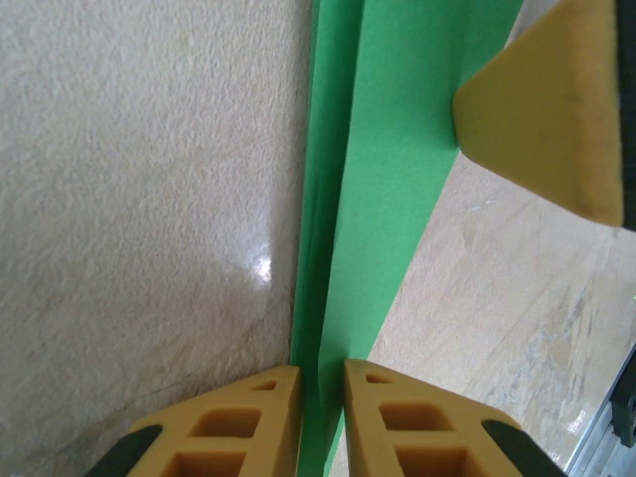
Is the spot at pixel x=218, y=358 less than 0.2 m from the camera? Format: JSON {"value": true}
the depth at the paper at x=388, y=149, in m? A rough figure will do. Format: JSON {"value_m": 0.09}
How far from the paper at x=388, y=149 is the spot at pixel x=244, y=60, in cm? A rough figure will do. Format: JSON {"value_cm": 4}
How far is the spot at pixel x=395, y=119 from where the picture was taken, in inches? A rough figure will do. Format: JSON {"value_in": 3}
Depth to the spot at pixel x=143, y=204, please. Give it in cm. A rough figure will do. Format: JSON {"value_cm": 7}
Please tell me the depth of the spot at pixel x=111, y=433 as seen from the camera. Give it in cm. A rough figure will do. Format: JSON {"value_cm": 7}
